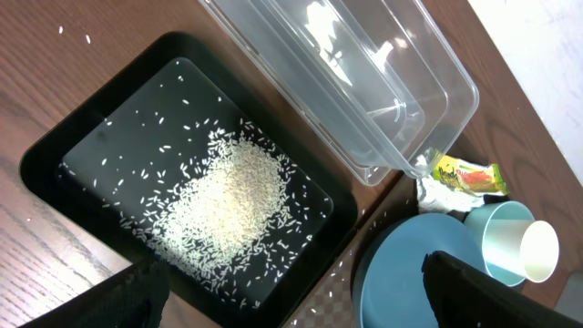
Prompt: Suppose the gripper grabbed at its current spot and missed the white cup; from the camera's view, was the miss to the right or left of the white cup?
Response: left

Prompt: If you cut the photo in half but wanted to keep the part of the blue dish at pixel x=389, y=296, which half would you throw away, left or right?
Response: left

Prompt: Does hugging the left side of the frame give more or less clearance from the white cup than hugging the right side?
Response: more

